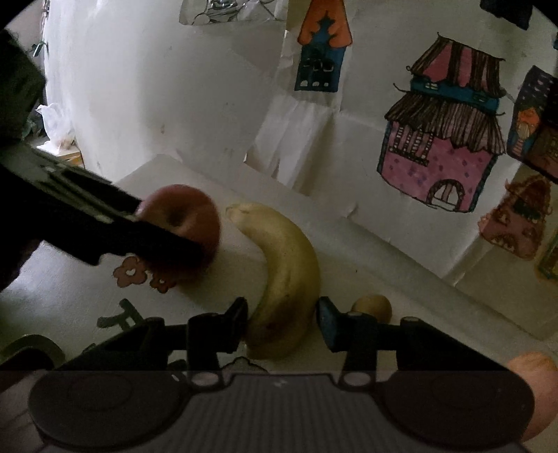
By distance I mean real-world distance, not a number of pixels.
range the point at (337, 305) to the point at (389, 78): 16.2 cm
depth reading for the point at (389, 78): 13.0 cm
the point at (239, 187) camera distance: 26.7 cm
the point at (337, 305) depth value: 18.0 cm
